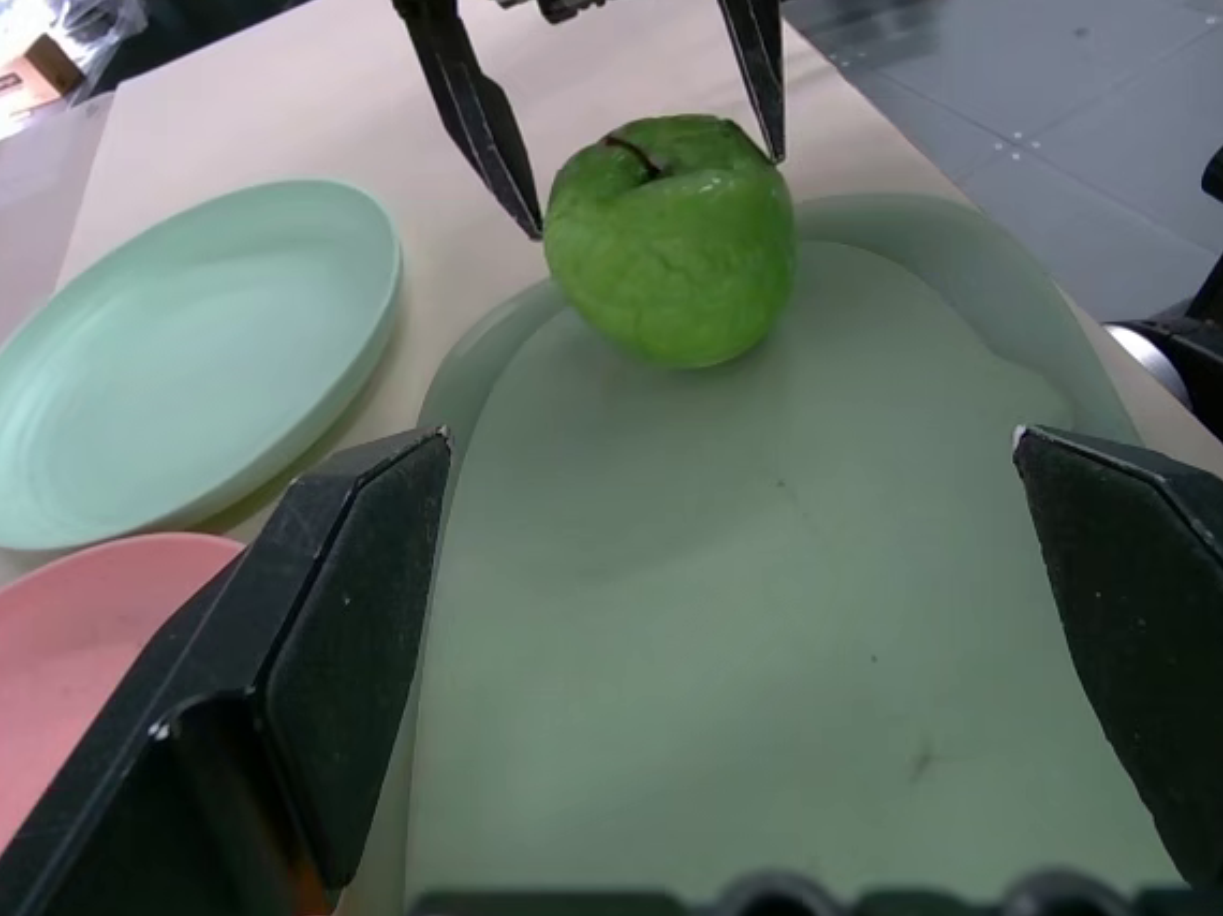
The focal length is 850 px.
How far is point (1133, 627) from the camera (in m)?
0.079
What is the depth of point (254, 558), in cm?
6.8
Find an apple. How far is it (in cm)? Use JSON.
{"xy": [668, 215], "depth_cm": 22.1}
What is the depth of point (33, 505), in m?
0.307
